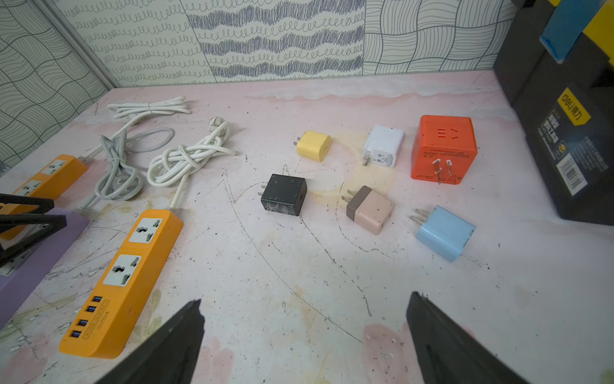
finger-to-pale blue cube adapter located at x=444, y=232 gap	20.1 centimeters.
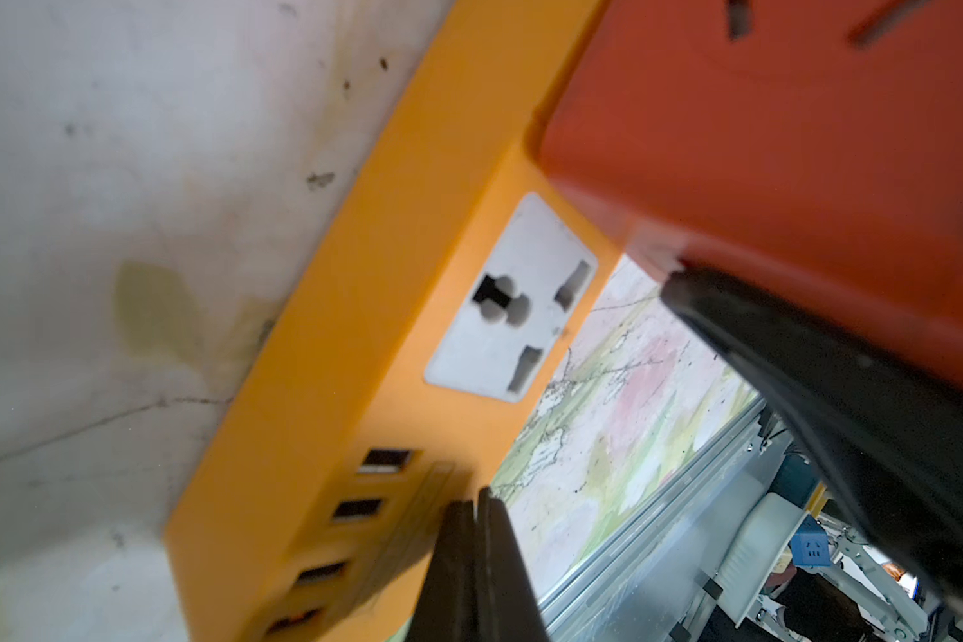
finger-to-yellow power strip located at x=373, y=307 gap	5.6 centimeters.
